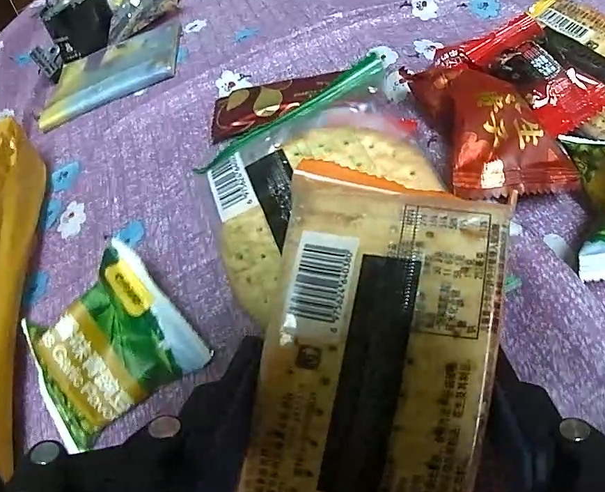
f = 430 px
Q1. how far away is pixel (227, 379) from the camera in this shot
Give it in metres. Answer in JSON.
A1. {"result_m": 0.097}

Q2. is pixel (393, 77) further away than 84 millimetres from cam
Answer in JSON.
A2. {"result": true}

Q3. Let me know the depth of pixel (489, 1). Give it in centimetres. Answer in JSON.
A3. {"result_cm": 22.5}

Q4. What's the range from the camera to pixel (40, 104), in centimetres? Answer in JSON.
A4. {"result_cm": 27.4}

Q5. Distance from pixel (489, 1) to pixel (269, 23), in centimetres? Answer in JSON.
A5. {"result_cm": 14.6}

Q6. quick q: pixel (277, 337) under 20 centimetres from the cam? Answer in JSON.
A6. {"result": true}

